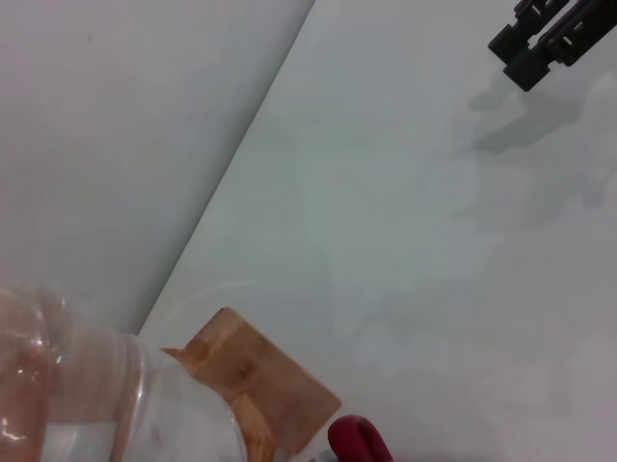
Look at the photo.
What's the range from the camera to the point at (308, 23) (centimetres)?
Estimated at 52.2 cm.
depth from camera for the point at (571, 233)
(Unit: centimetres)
I'd estimate 33.6 cm.
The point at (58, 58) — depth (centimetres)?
Roughly 34.4 cm.
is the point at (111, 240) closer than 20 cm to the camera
No.
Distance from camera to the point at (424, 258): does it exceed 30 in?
No.
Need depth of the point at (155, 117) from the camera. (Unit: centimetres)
Close to 40.9 cm.
